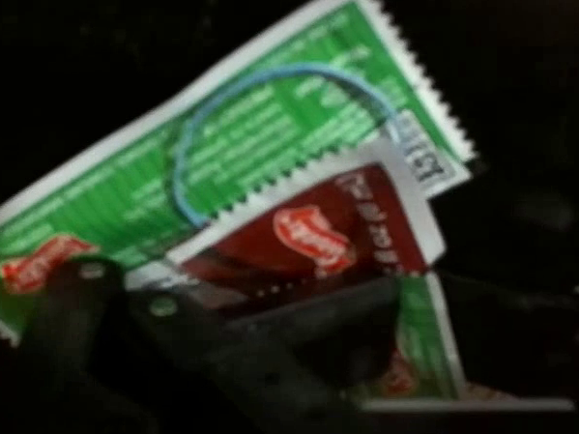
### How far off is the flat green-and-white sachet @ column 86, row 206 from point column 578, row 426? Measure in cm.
8.3 cm

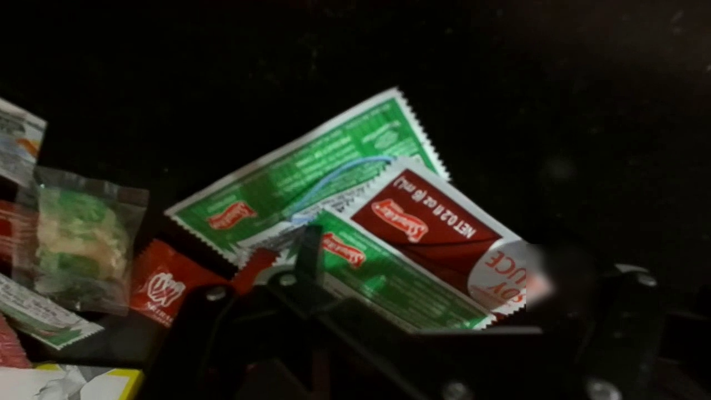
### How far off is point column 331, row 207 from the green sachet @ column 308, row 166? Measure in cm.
1.9 cm

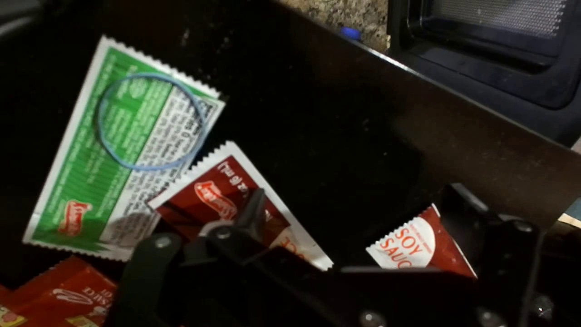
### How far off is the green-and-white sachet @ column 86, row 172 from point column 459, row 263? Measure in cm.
20.2 cm

